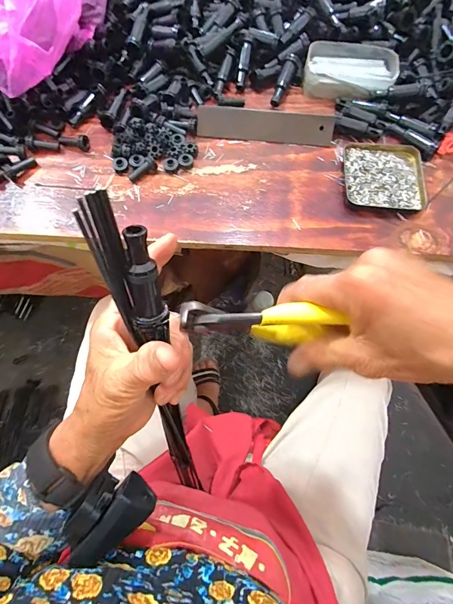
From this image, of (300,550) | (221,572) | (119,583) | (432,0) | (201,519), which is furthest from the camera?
(432,0)

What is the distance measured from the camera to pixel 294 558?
357mm

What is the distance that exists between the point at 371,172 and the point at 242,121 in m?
0.179

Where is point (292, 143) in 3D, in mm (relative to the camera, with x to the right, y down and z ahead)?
(88, -211, 442)

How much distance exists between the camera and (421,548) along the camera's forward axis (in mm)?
892

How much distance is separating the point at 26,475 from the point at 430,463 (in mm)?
1051

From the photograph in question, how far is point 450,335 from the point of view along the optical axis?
0.172 meters

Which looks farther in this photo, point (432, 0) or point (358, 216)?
point (432, 0)

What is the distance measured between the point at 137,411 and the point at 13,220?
0.304 metres

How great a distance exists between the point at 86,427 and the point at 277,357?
874 mm

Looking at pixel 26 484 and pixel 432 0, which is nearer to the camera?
pixel 26 484

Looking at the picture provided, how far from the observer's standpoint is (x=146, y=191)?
16.28 inches

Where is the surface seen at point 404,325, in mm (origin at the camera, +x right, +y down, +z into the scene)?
(94, 13, 176)

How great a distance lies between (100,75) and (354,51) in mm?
345

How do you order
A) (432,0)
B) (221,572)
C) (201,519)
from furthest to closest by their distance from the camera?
(432,0), (201,519), (221,572)

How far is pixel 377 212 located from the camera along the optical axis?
405mm

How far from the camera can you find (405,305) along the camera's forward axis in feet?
0.576

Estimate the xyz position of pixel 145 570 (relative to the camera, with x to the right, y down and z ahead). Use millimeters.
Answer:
(-64, 210, 260)

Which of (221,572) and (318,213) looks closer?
(221,572)

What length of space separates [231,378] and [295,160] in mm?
747

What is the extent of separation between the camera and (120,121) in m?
0.423

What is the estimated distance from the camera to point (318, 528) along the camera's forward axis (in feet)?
1.363

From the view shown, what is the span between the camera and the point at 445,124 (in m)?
0.429
